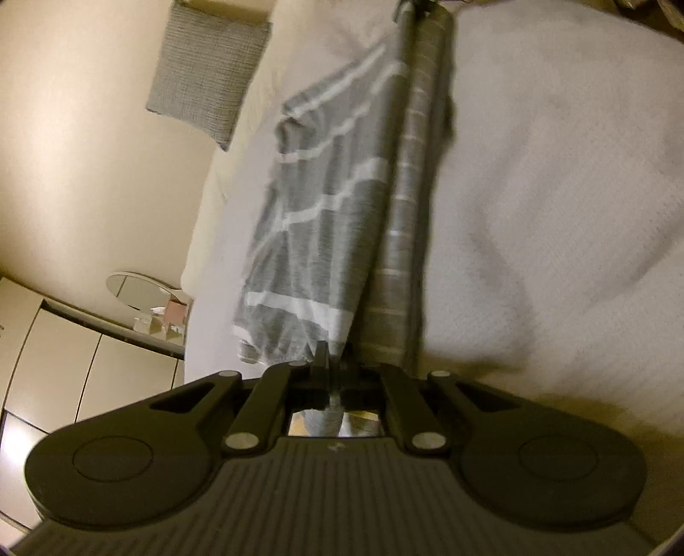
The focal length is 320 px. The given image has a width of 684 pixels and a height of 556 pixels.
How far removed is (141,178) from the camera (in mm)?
1098

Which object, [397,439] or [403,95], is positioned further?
[403,95]

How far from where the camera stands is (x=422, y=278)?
12.5 cm

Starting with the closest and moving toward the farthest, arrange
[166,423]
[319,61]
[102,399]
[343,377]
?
1. [166,423]
2. [343,377]
3. [319,61]
4. [102,399]

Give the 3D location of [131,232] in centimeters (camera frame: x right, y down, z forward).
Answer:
(-101.3, -23.2, 130.7)

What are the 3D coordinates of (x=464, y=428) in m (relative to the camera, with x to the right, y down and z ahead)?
(0.029, 0.035, 0.065)

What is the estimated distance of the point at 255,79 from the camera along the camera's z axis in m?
0.726

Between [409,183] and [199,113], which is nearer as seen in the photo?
[409,183]

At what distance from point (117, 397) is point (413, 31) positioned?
7.479ft

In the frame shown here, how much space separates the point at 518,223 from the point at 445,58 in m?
0.126

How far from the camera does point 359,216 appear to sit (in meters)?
0.135

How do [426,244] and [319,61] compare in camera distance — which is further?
[319,61]

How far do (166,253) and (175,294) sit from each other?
32.5 centimetres

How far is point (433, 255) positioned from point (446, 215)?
0.66 inches

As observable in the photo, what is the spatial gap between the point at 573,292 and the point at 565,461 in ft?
0.146

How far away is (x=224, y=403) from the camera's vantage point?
0.253 feet

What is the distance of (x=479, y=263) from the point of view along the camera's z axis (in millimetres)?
101

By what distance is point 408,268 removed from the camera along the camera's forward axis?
12.7 centimetres

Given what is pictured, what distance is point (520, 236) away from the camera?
8.7 centimetres

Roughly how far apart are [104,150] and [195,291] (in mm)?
785

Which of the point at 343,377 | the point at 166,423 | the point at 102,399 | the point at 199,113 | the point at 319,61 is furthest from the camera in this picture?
the point at 102,399

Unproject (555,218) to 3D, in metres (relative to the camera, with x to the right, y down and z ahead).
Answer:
(0.062, -0.018, 0.075)

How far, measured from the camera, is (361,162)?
145 millimetres
